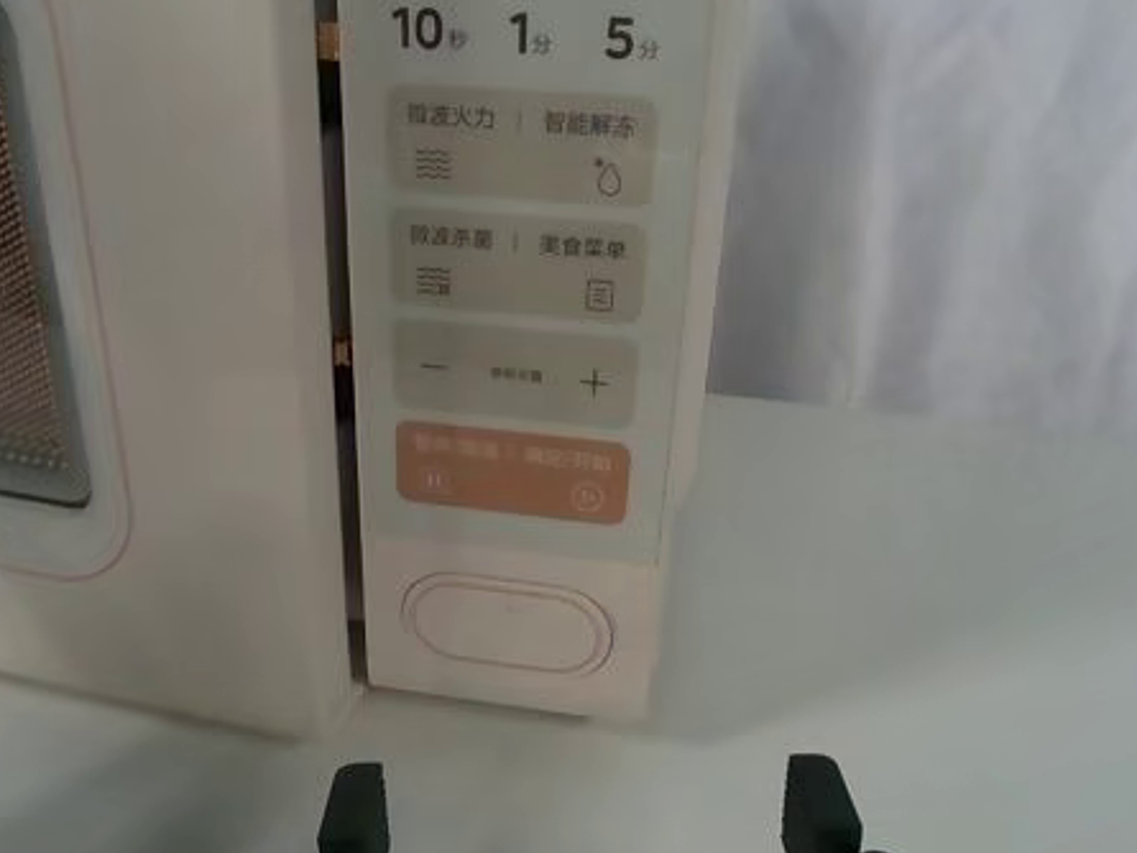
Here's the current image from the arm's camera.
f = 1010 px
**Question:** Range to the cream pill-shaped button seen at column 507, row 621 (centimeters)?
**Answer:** approx. 27.3 centimeters

